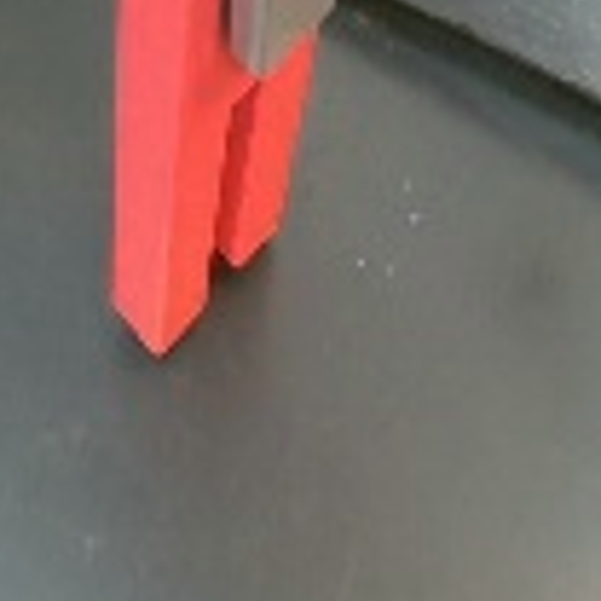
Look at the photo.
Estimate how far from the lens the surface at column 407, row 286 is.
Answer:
213 mm
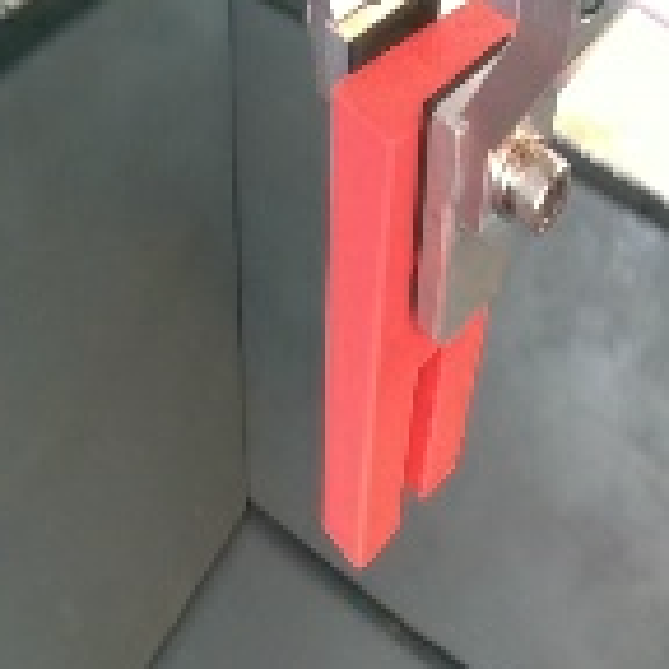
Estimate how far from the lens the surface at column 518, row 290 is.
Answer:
379 mm
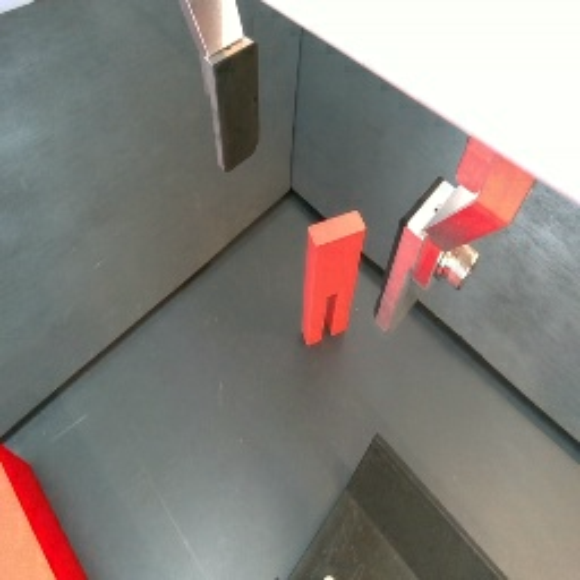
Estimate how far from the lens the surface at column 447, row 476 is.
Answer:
272 mm
